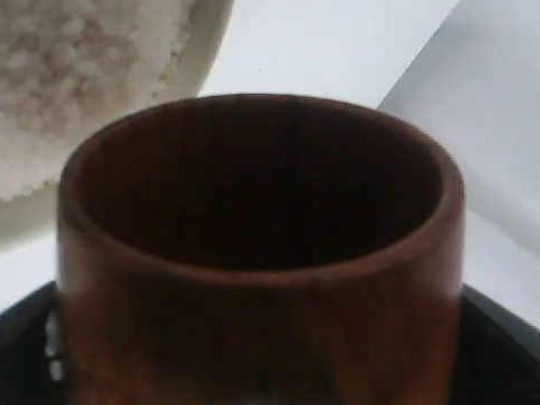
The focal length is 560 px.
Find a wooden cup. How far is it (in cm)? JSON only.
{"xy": [261, 284], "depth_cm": 6.8}
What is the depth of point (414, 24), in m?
0.392
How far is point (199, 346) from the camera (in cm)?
7.1
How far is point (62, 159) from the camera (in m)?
0.167
